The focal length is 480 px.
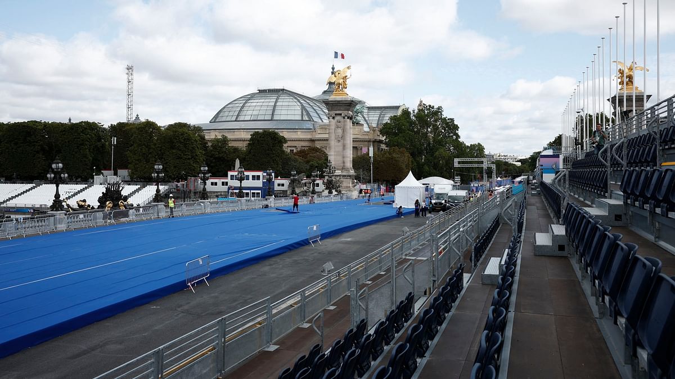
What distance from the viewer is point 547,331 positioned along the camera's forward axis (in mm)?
8008

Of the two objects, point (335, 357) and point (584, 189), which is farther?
point (584, 189)

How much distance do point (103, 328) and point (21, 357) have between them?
201 cm

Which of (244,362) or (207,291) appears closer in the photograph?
(244,362)

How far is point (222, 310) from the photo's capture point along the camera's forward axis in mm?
13094

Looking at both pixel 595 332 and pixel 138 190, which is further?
pixel 138 190

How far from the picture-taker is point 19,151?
246 feet

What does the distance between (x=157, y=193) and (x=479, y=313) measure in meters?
37.9

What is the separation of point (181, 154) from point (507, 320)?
71925mm

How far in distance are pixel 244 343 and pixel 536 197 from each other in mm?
54106

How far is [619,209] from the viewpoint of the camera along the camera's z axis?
13391 mm

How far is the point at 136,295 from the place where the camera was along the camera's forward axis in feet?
44.1

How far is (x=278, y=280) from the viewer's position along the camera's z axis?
1683cm

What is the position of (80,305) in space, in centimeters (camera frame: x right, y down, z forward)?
(-666, 300, 1230)

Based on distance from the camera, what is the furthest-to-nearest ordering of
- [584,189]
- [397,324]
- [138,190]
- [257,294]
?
[138,190] > [584,189] > [257,294] > [397,324]

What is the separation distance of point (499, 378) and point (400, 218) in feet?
116

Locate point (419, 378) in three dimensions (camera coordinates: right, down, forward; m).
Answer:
(1.27, 2.91, 7.31)

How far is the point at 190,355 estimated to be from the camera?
790 centimetres

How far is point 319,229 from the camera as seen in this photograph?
27109mm

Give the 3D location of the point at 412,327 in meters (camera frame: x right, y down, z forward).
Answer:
(1.17, 2.16, 7.41)

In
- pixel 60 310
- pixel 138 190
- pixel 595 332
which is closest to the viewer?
pixel 595 332

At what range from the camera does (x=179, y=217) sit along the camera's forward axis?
36.0 m

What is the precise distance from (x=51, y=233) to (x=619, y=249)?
89.5ft
